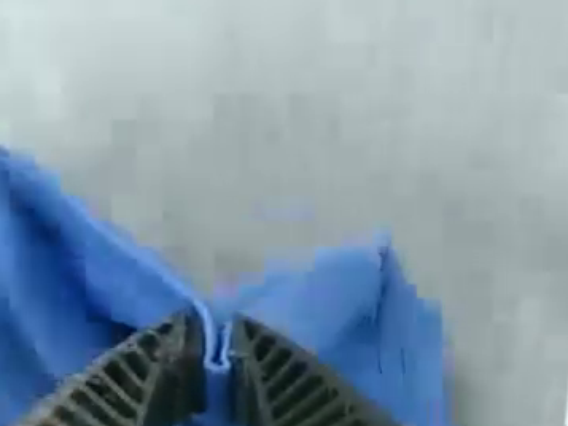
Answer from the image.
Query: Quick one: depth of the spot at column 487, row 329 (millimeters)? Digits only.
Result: 286
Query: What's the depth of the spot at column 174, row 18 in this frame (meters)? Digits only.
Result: 0.318
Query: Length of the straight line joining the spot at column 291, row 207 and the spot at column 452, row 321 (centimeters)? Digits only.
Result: 7.9
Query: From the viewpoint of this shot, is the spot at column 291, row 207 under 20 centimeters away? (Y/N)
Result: N
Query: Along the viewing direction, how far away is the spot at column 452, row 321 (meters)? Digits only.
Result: 0.288
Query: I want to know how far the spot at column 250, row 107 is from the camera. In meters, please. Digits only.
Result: 0.309
